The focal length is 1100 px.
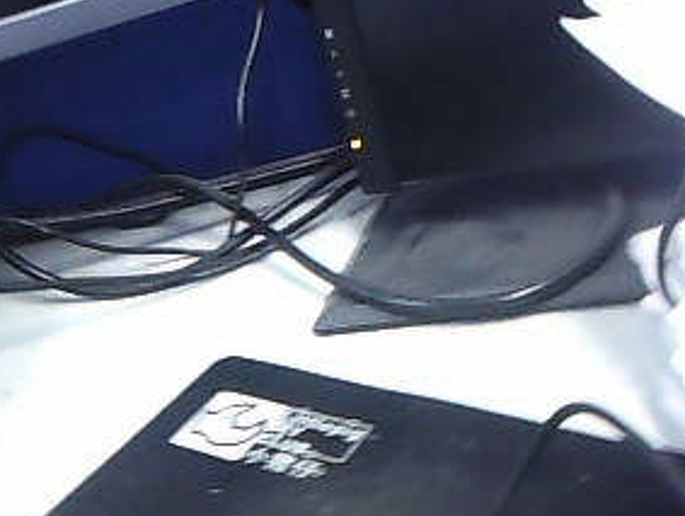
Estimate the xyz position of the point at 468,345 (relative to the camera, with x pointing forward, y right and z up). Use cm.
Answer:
(42.9, 4.8, -3.3)

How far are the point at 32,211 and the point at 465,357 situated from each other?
1.004ft

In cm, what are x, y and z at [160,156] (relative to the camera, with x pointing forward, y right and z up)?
(61.7, -10.3, 5.8)

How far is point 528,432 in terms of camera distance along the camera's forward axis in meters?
0.375

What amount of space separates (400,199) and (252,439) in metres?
0.167

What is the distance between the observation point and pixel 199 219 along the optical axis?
58.8cm

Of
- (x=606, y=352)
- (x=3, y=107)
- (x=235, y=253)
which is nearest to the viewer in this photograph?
(x=606, y=352)

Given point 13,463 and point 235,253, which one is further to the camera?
point 235,253

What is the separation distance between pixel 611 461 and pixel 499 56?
0.171 meters

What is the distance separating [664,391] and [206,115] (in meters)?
0.318

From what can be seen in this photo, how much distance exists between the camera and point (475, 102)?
456 millimetres

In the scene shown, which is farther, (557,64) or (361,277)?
(361,277)

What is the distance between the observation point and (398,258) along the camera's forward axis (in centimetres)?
48.4

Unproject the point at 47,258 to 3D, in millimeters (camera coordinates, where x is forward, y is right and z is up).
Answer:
(590, -161, 0)

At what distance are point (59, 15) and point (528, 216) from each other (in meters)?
0.218

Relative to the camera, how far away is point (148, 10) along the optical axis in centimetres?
46.7

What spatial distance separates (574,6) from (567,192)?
0.307ft

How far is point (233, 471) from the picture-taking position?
393 mm

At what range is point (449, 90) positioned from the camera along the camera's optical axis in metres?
0.456

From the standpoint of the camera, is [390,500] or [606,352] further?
[606,352]

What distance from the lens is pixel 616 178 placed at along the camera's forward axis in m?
0.478

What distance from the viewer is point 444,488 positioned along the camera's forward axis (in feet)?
1.183

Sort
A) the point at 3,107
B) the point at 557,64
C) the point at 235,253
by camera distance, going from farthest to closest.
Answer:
the point at 3,107 → the point at 235,253 → the point at 557,64
